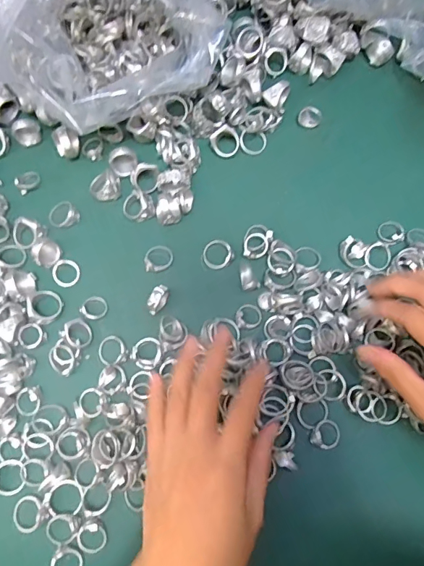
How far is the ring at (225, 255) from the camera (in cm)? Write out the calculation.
Opposite edges: (202, 255), (234, 255)
Real size ≈ 2.8 cm
Size in pixels = 234 - 202 = 32 px
Focal length ≈ 430 px
Distance from the camera = focal length · real size / size in pixels = 430 · 2.8 / 32 = 37.6 cm
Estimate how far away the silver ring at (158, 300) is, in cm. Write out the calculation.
Opposite edges: (165, 286), (150, 313)
Real size ≈ 2.6 cm
Size in pixels = √((165 - 150)² + (313 - 286)²) = 31 px
Distance from the camera = focal length · real size / size in pixels = 430 · 2.6 / 31 = 36.1 cm
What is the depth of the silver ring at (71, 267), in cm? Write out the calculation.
Opposite edges: (66, 259), (65, 288)
Real size ≈ 2.5 cm
Size in pixels = √((66 - 65)² + (288 - 259)²) = 29 px
Distance from the camera = focal length · real size / size in pixels = 430 · 2.5 / 29 = 37.1 cm
